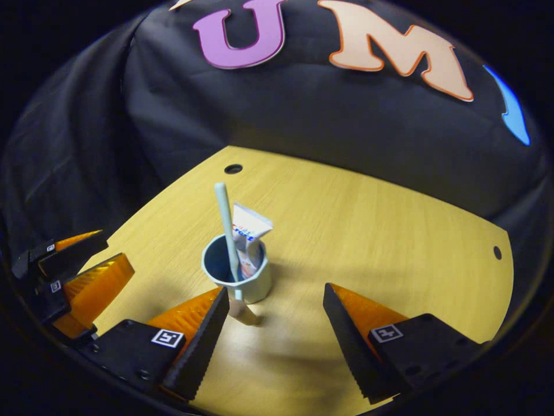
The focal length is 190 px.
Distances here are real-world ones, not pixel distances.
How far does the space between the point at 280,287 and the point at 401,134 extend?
0.453 metres

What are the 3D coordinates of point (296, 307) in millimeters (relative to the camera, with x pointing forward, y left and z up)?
(247, -31, -170)

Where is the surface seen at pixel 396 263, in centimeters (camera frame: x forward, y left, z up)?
(28.1, -22.0, -11.3)

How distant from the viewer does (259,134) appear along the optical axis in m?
0.538

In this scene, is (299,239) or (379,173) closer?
(299,239)

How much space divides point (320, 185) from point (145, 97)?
67.7cm

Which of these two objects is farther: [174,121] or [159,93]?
[174,121]

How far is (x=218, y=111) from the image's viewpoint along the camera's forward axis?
519 mm

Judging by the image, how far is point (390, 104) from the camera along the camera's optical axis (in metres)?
0.303

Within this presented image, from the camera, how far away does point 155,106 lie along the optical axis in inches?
18.14

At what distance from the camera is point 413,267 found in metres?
0.266

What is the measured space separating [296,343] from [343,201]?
1.104 ft

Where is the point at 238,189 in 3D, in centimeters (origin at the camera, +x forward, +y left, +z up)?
(46.2, 9.7, 5.4)

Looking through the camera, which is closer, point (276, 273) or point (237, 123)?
point (276, 273)

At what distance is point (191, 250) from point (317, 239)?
243 mm

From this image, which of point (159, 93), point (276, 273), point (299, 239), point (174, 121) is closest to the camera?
point (276, 273)

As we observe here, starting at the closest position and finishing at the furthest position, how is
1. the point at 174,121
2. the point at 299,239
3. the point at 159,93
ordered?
the point at 299,239 < the point at 159,93 < the point at 174,121

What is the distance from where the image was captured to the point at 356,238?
1.091 ft

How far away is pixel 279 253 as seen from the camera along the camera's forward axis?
0.322 metres

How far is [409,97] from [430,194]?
1.018 feet

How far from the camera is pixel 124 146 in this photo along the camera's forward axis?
0.579 meters

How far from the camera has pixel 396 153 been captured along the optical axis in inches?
15.16

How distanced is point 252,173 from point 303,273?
336mm
